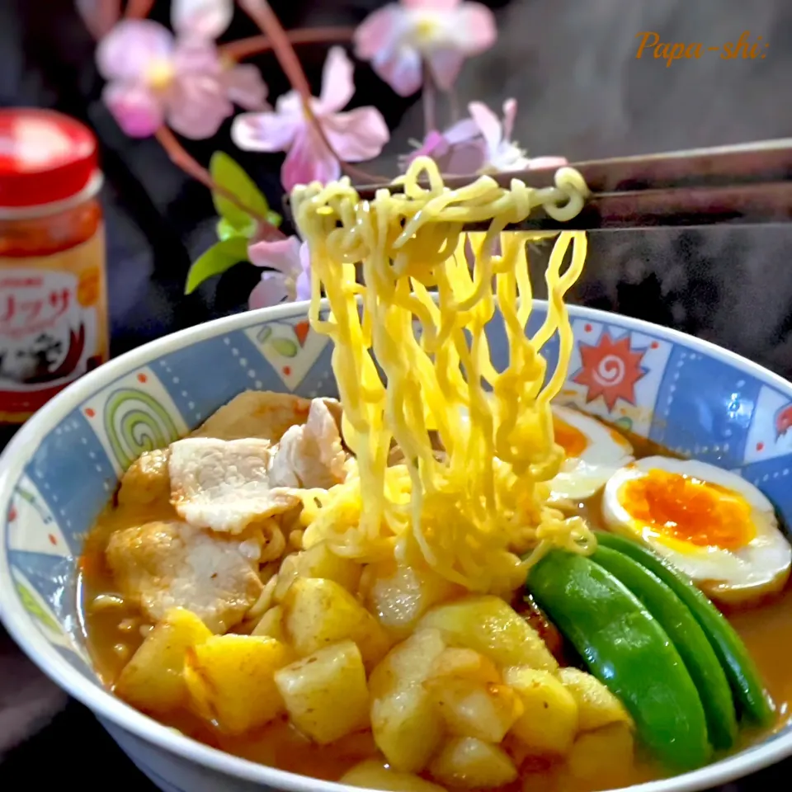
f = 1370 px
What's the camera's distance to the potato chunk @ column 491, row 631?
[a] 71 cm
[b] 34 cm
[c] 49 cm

b

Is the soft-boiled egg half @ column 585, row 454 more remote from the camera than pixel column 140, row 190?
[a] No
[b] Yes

a

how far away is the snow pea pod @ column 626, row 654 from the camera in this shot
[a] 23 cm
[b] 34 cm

b

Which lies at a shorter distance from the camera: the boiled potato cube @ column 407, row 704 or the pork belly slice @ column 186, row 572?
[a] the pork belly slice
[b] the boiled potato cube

b

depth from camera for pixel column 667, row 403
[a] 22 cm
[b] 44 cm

b

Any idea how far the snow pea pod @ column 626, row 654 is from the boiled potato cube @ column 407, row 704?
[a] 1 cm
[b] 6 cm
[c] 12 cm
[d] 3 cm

b

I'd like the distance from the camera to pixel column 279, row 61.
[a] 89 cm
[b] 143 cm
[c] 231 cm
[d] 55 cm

d

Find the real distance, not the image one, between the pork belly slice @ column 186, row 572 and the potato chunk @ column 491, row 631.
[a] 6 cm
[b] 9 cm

b

